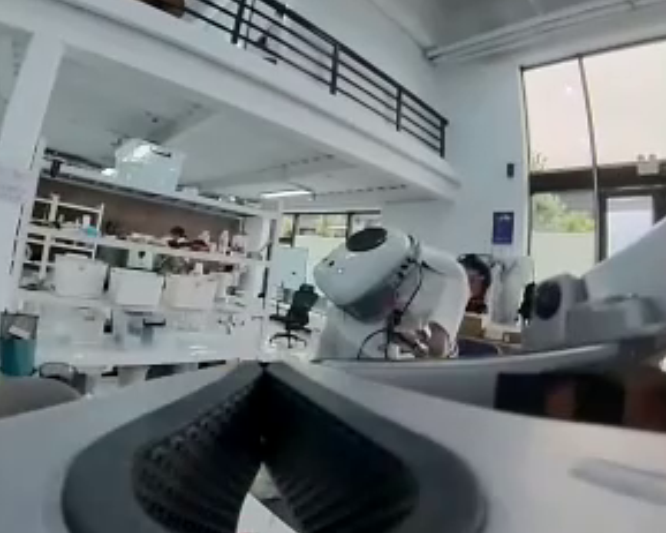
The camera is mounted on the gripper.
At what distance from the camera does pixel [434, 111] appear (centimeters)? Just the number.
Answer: 496.1
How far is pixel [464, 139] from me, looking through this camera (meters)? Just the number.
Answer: 5.160
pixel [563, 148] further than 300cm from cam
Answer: Yep.
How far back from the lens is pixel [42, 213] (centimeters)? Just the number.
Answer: 495.9
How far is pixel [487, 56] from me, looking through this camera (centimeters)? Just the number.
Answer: 490.9
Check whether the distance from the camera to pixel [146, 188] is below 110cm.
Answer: Nope.
